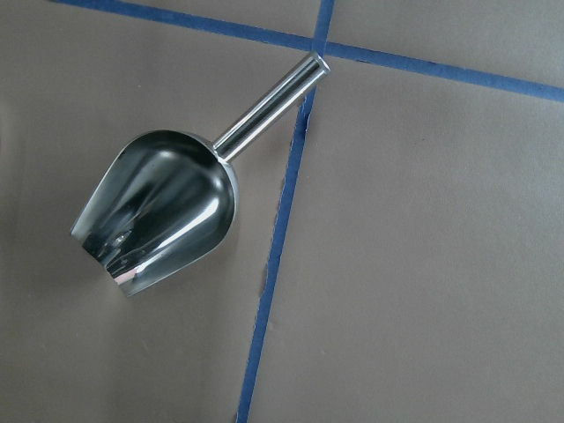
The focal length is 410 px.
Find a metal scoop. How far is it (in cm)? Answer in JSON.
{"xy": [163, 207], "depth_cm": 30.2}
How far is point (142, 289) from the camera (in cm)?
33.1
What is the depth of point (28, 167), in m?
0.336
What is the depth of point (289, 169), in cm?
32.7
